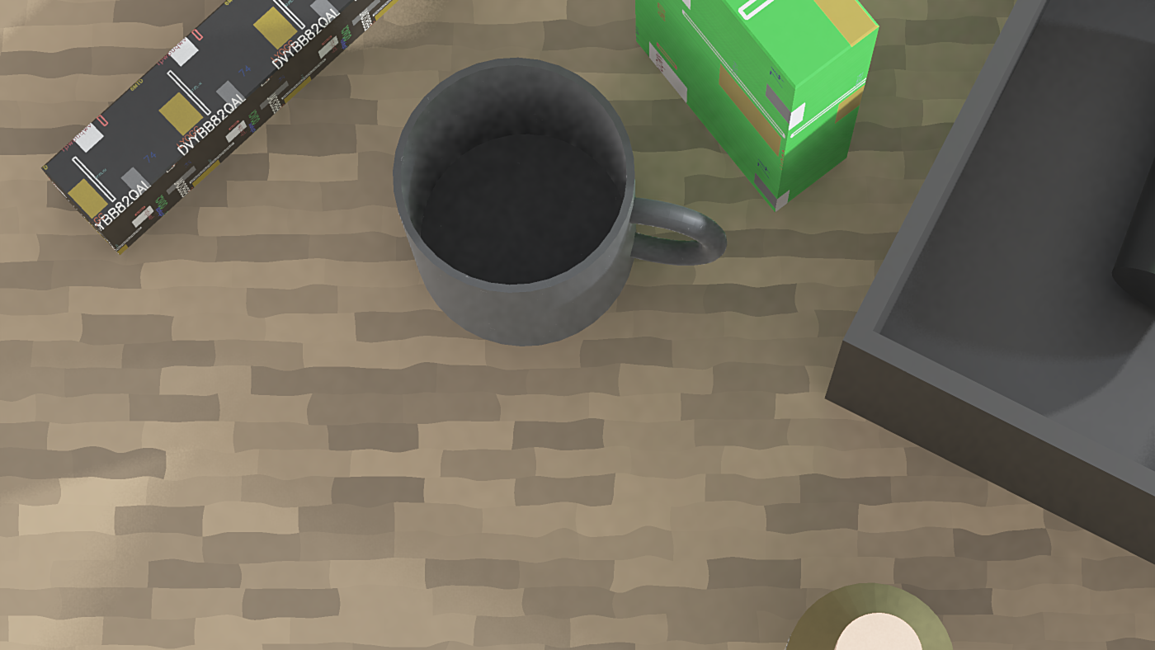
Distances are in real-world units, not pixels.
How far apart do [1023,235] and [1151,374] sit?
2.96 inches

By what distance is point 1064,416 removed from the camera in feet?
3.96

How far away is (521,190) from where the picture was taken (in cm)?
123.0

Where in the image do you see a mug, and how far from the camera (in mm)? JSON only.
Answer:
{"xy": [530, 202], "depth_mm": 1229}

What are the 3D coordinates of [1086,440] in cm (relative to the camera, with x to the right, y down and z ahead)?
(18.1, 4.1, 108.7)

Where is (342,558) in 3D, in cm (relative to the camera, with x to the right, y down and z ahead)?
(-9.3, 9.3, 120.6)

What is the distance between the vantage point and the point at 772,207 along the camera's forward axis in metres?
1.23

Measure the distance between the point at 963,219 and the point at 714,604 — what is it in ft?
0.60

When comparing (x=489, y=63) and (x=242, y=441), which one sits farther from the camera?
(x=242, y=441)

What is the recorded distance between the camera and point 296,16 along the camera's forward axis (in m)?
1.21

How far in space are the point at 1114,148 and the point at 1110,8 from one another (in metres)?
0.06

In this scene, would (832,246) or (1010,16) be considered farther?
(832,246)

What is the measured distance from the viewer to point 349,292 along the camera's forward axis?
1228 mm

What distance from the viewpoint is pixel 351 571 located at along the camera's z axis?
47.45 inches

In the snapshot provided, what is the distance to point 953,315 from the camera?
3.992 feet

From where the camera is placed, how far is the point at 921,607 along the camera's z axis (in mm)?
1093

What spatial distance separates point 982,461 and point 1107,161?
0.14m
